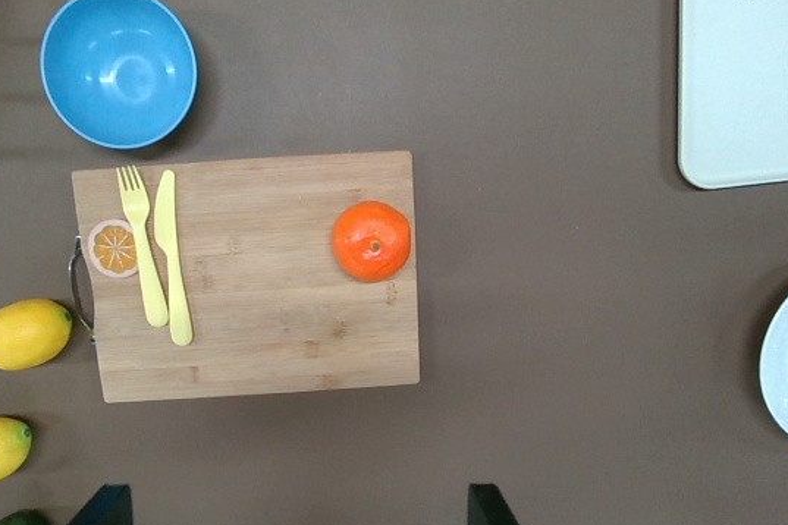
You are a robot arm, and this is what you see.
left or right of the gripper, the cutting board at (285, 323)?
left
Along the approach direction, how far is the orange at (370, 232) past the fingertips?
approx. 0.350 meters
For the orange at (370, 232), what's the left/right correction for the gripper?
0.039 meters to the right
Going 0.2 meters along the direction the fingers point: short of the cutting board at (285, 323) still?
yes
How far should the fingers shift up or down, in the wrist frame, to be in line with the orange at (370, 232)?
0.076 meters up
